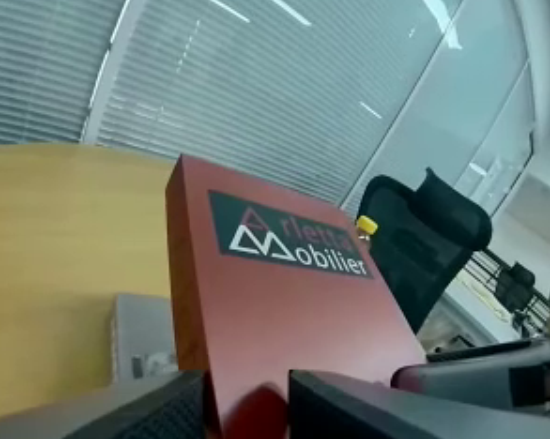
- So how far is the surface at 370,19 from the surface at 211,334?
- ~113.0 cm
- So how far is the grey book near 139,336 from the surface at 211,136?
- ~71.4 cm
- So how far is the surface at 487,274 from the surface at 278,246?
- ~448.1 cm
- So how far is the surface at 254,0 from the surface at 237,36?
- ~11.0 cm
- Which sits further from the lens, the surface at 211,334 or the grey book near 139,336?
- the grey book near 139,336
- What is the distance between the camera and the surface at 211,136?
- ~83.8 cm
